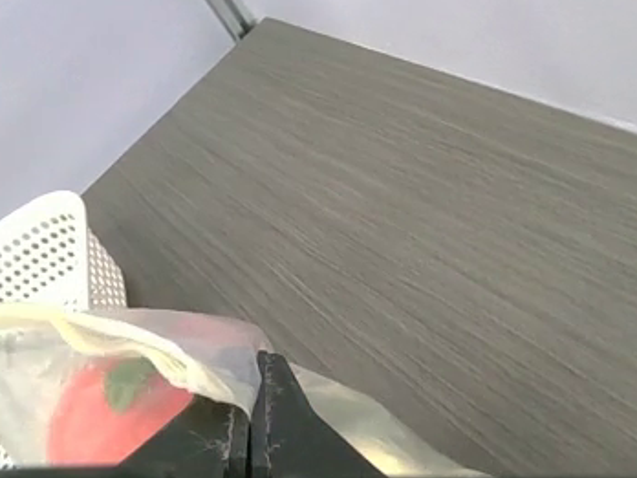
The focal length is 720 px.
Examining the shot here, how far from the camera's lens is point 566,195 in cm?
45.7

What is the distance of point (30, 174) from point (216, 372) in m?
0.770

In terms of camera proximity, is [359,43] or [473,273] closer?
[473,273]

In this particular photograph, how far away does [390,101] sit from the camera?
23.87 inches

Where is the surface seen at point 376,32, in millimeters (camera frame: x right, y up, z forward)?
(49, 179, 638)

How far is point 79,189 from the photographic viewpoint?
856 millimetres

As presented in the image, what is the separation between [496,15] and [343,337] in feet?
0.770

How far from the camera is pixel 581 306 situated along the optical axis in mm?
404

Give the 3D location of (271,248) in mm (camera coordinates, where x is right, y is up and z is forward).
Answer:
(-37, -8, 565)

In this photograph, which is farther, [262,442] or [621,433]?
[621,433]

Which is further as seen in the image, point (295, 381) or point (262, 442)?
point (295, 381)

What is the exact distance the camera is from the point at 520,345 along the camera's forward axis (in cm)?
40.7

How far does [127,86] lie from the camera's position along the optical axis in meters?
0.841

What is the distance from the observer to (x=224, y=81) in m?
0.772

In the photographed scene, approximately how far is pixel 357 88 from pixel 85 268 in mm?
284

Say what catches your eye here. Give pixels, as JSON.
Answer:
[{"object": "white mesh basket", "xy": [30, 286]}]

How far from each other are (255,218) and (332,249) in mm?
96

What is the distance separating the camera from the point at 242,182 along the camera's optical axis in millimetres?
640
